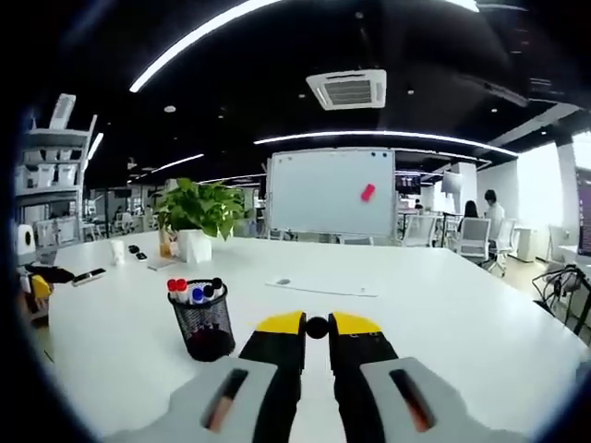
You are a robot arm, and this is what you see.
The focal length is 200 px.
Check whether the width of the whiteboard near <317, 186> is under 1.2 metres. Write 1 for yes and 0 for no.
1

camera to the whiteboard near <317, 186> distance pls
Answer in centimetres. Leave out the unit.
134.2

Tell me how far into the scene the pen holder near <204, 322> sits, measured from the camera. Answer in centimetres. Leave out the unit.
19.8

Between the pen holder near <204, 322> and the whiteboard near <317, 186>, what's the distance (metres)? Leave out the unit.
1.226

